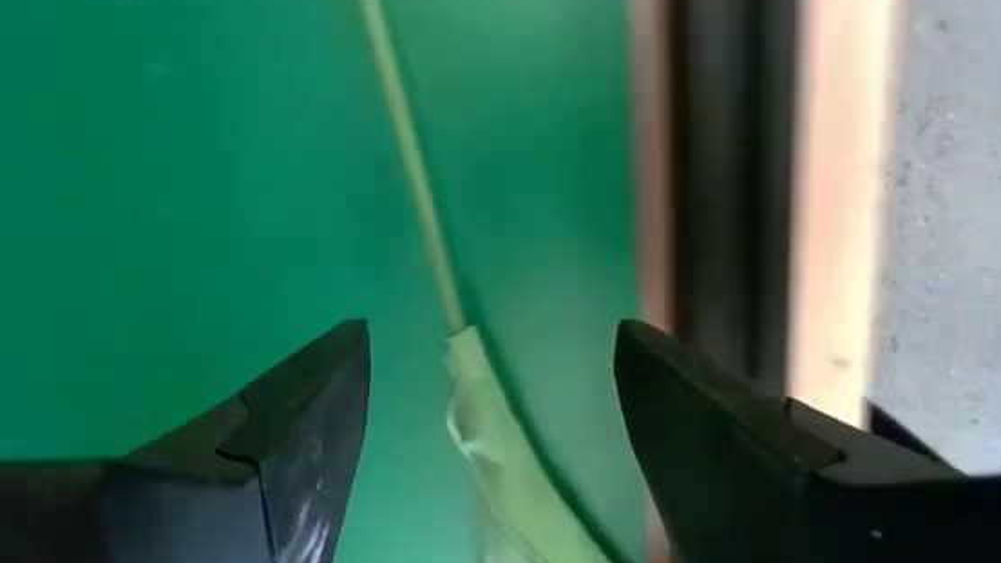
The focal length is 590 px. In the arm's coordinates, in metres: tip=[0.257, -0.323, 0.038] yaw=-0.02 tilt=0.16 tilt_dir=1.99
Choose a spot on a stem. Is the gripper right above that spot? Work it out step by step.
Stem: at (426, 216)
Going straight down, the gripper lands at: (494, 299)
Gap right in the image ≈ -0.016 m
Gap up in the image ≈ 0.020 m
Image right, in the arm's axes = (cos(yaw), sin(yaw)) = (cos(-0.02), sin(-0.02)) = (1.000, -0.020)
Image up, in the arm's axes = (-sin(yaw), cos(yaw)) = (0.020, 1.000)
Move = gap right * image right + gap up * image up = -0.016 * (1.000, -0.020) + 0.020 * (0.020, 1.000) = (-0.016, 0.020) m
Goal = tip + move = (0.257, -0.323) + (-0.016, 0.020) = (0.241, -0.303) m
Length of the move = sqrt((-0.016)^2 + 0.020^2) = 0.026 m
Lined up (within 0.02 m)? 0.026 >= 0.02, so no
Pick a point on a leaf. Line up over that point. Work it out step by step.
Leaf: at (478, 446)
Going straight down, the gripper lands at: (494, 299)
Gap right in the image ≈ -0.003 m
Gap up in the image ≈ -0.038 m
Image right, in the arm's axes = (cos(yaw), sin(yaw)) = (cos(-0.02), sin(-0.02)) = (1.000, -0.020)
Image up, in the arm's axes = (-sin(yaw), cos(yaw)) = (0.020, 1.000)
Move = gap right * image right + gap up * image up = -0.003 * (1.000, -0.020) + (-0.038) * (0.020, 1.000) = (-0.004, -0.038) m
Goal = tip + move = (0.257, -0.323) + (-0.004, -0.038) = (0.253, -0.361) m
Length of the move = sqrt((-0.004)^2 + (-0.038)^2) = 0.038 m
Already lined up (within 0.02 m)? 0.038 >= 0.02, so no
